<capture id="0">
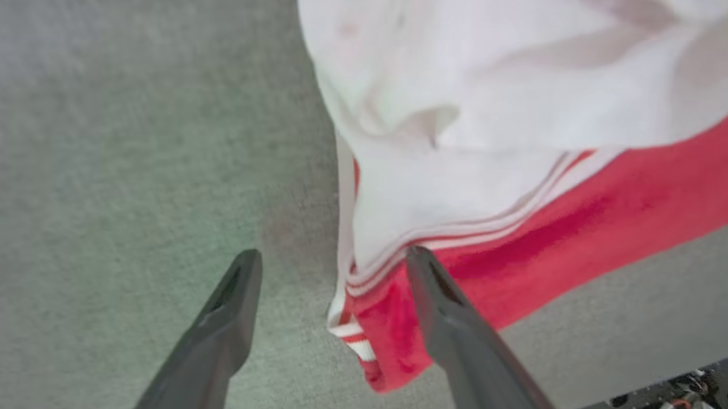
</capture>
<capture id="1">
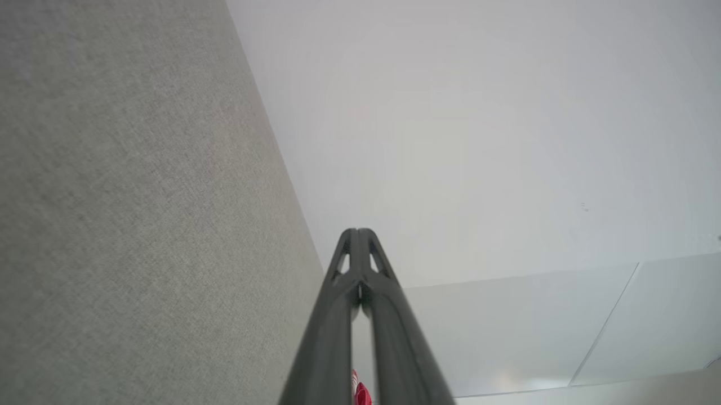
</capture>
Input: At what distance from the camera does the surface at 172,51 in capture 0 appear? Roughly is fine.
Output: 10 cm
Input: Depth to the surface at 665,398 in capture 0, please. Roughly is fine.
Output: 58 cm
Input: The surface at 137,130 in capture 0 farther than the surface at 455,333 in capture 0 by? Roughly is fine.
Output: 3 cm
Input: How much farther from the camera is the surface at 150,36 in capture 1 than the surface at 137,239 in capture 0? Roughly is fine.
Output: 8 cm
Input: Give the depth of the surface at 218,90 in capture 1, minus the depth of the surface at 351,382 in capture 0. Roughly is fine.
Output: 12 cm
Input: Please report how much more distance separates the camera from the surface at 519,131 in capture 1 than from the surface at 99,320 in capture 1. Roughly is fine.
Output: 38 cm
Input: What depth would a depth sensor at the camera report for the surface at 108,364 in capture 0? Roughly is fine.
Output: 13 cm
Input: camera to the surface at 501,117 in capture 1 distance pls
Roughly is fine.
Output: 50 cm
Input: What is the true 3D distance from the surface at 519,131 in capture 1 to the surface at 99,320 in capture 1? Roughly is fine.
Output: 61 cm
